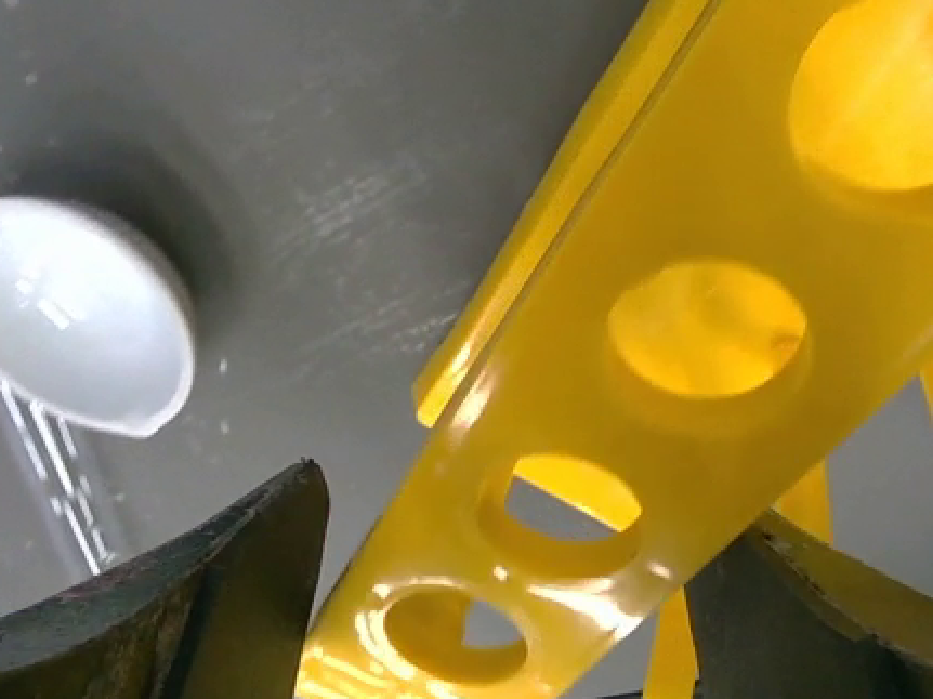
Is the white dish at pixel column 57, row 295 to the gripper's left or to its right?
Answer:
Left.
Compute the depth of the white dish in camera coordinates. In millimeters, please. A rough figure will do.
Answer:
Roughly 206 millimeters.
